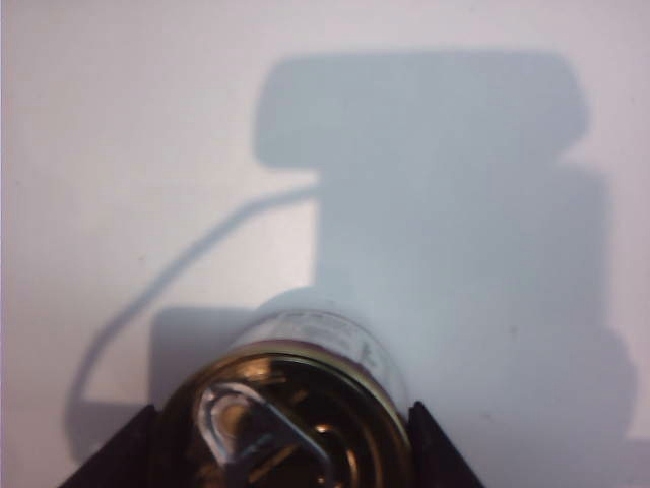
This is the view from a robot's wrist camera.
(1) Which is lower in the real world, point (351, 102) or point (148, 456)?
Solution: Point (351, 102).
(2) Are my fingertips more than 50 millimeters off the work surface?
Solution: No.
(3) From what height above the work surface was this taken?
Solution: 121 millimeters.
